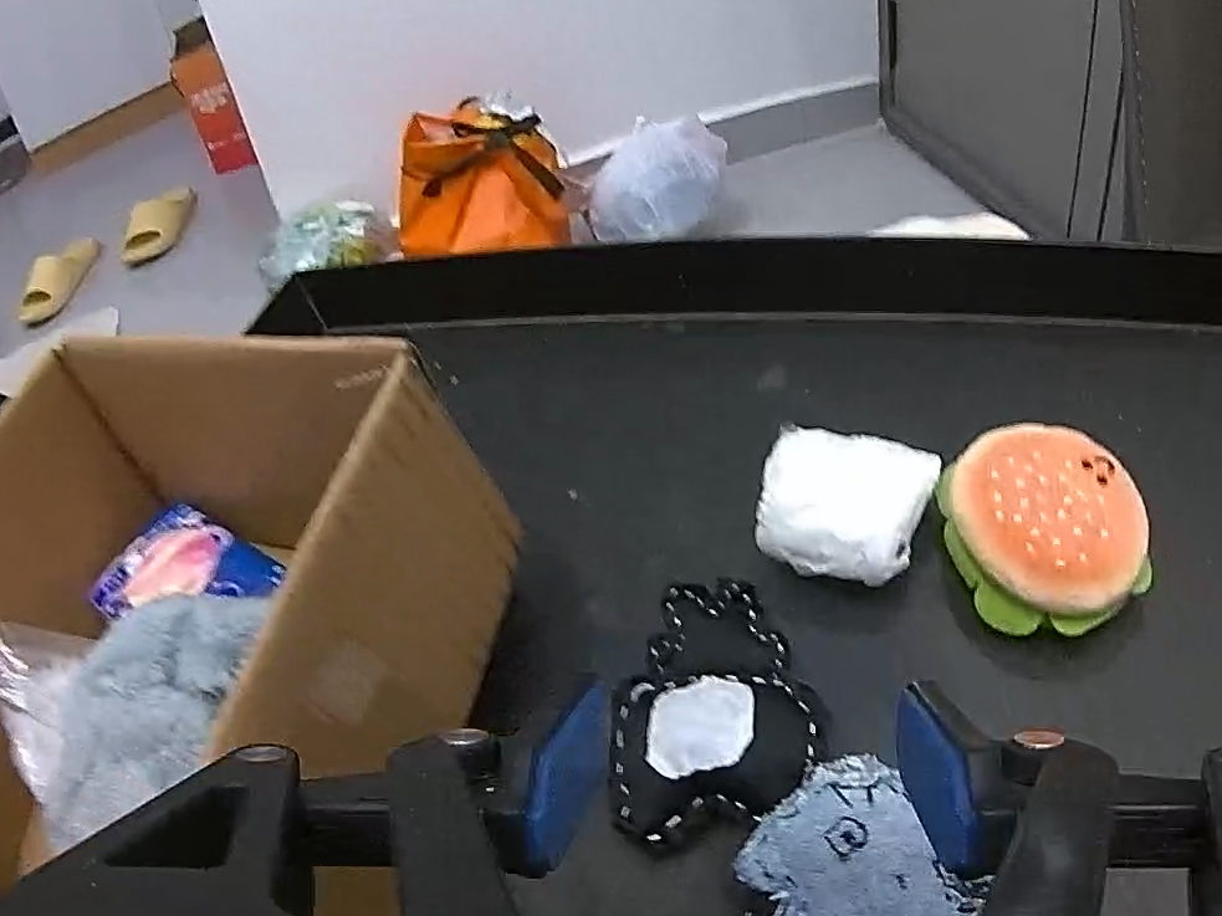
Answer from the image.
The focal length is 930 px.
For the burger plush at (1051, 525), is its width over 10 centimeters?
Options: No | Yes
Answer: No
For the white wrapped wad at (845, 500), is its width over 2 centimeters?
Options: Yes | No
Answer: Yes
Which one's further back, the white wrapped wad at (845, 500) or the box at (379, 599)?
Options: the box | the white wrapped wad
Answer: the white wrapped wad
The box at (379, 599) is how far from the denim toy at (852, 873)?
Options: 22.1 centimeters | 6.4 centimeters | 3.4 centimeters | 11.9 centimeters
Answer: 11.9 centimeters
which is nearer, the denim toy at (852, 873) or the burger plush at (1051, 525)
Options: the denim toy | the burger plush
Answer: the denim toy
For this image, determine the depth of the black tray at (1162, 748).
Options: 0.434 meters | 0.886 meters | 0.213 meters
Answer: 0.213 meters
